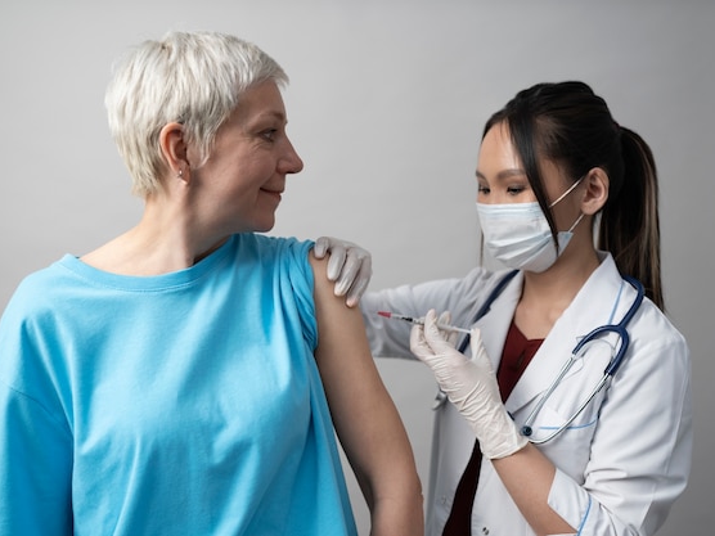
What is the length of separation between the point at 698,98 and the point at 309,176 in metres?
1.25

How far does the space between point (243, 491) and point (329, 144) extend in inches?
59.7

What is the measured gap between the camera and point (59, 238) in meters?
2.54

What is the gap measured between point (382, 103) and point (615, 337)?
1.23 metres

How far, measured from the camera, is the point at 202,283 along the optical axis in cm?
132

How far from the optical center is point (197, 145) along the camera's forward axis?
126 cm

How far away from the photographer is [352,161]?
255 cm

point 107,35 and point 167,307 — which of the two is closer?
point 167,307

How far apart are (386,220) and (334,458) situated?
1.32 meters

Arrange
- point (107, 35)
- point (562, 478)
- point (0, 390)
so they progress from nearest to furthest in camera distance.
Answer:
1. point (0, 390)
2. point (562, 478)
3. point (107, 35)

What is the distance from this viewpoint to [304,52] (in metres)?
2.50

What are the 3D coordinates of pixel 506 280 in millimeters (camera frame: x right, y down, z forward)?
(353, 31, 1903)

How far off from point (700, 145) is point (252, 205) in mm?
1777

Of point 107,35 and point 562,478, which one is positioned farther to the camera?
point 107,35

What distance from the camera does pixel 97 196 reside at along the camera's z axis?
2.53 meters

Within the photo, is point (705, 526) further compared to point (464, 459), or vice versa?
point (705, 526)

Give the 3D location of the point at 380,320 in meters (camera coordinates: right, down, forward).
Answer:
(0.06, 0.13, 1.97)

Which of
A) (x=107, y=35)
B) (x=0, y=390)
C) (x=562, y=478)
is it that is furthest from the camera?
(x=107, y=35)

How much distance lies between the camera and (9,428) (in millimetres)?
1221

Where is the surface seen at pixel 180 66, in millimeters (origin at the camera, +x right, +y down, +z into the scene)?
(-273, -312, 1233)

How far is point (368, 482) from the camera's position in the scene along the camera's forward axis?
1.35 meters

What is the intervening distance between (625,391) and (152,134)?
99 cm

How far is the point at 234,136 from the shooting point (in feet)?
4.15
